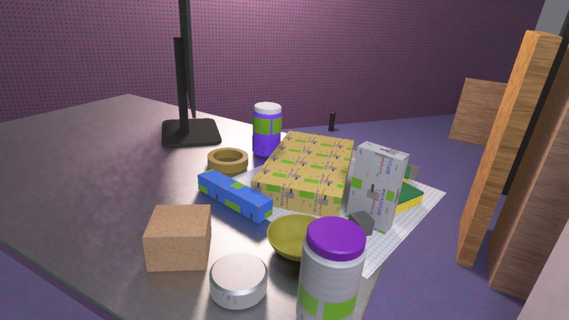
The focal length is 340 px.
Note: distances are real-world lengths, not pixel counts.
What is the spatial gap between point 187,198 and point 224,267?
10.42 inches

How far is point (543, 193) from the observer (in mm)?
1399

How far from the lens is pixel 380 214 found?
0.635 meters

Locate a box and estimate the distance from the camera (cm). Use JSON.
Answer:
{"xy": [178, 238], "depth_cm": 50.0}

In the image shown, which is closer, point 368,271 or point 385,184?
point 368,271

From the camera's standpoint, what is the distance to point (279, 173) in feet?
2.389

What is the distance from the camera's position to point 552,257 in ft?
2.789

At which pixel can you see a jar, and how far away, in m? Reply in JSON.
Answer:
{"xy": [266, 128], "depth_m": 0.885}

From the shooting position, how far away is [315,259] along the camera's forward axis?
0.391 m

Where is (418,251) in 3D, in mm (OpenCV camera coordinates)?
(743, 510, 1868)

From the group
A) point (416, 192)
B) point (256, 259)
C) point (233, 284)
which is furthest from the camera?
point (416, 192)

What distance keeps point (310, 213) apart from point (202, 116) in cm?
67.5

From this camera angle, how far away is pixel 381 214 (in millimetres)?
634

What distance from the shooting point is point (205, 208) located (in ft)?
1.864

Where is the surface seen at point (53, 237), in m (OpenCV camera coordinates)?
(-0.399, 0.133, 0.580)

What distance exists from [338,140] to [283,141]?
15.5 centimetres

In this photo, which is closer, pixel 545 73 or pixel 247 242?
pixel 247 242

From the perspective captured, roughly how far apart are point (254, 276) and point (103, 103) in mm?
1077

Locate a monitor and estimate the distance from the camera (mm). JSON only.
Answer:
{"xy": [199, 126], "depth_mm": 1080}

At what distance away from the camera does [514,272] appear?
1.569 meters
